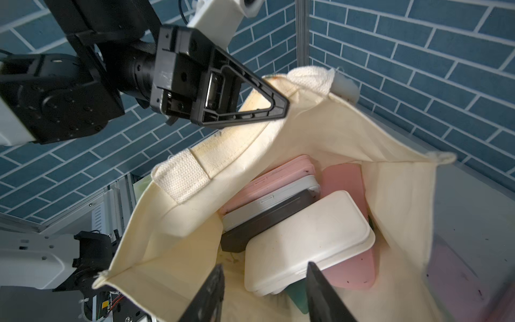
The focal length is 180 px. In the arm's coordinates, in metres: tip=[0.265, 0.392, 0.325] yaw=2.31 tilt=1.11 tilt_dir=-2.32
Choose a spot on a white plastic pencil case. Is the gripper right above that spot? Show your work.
White plastic pencil case: pixel (306, 234)
Where the gripper would land: (287, 298)
Offset right in the picture ~ 0.039 m
Offset up in the picture ~ 0.068 m
Picture right, in the arm's axes = (cos(yaw), sin(yaw)) = (cos(2.31), sin(2.31)) = (-0.674, 0.739)
Picture up, in the arm's axes = (-sin(yaw), cos(yaw)) = (-0.739, -0.674)
Move = offset right * picture right + offset up * picture up = 0.039 * (-0.674, 0.739) + 0.068 * (-0.739, -0.674) = (-0.077, -0.017) m
Goal = tip + move = (0.265, 0.392) + (-0.077, -0.017) = (0.188, 0.375) m
Distance to move = sqrt((-0.077)**2 + (-0.017)**2) = 0.079 m
Lined up (within 0.02 m)? 0.079 >= 0.02, so no
